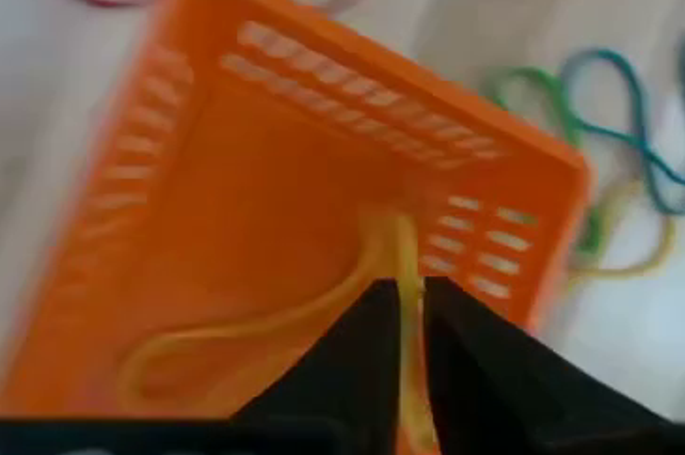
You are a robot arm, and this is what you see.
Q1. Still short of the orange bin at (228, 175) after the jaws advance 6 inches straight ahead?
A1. No

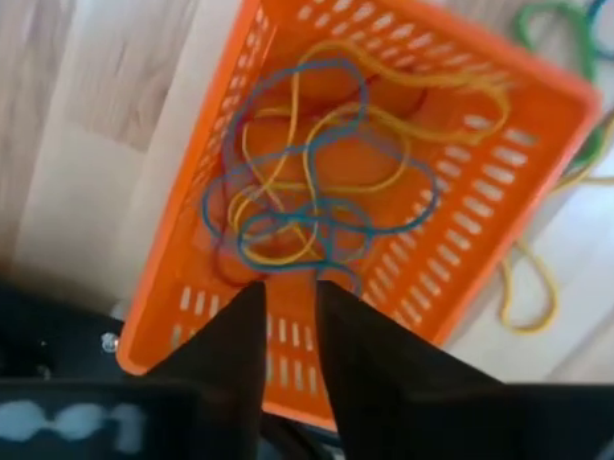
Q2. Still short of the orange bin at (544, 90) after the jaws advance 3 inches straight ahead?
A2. No

